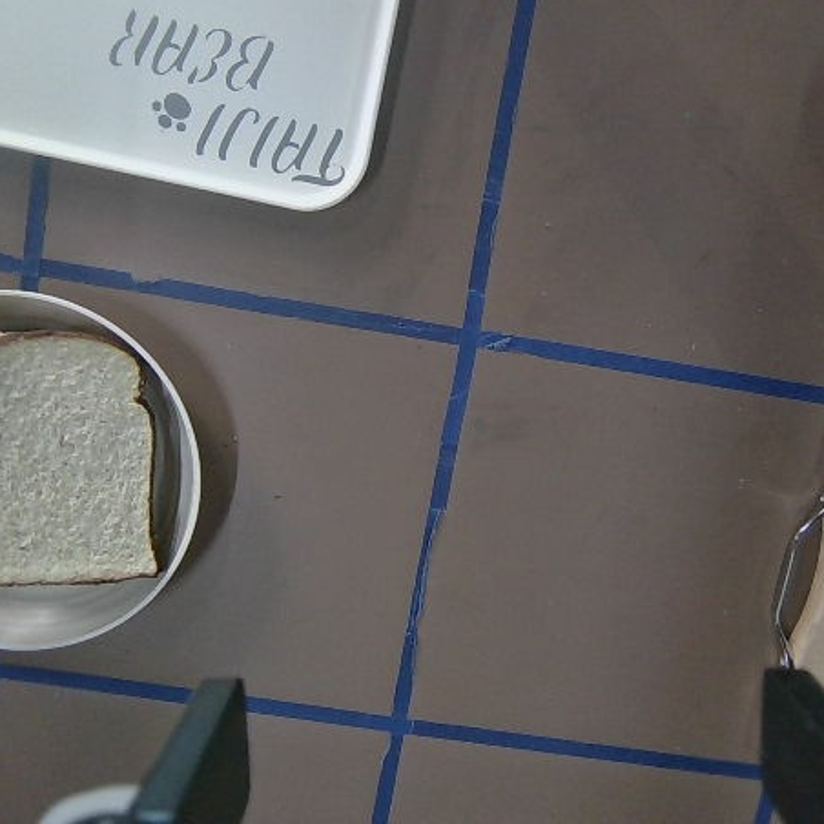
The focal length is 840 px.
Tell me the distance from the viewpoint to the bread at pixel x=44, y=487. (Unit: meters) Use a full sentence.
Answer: The bread at pixel x=44, y=487 appears at a camera distance of 0.446 m.
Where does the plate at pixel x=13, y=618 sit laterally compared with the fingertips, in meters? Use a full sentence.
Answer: Centering the tool tip on the plate at pixel x=13, y=618 calls for a sideways translation of 0.254 m left.
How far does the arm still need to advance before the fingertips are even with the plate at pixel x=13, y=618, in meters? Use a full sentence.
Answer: The gripper's remaining advance to be level with the plate at pixel x=13, y=618 is 0.313 m.
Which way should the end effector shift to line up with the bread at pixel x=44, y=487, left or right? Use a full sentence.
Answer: From the hand's current position, the bread at pixel x=44, y=487 is to the left.
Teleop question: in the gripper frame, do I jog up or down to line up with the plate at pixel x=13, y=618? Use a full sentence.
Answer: For pointing at the plate at pixel x=13, y=618, the required vertical shift in the gripper frame is down.
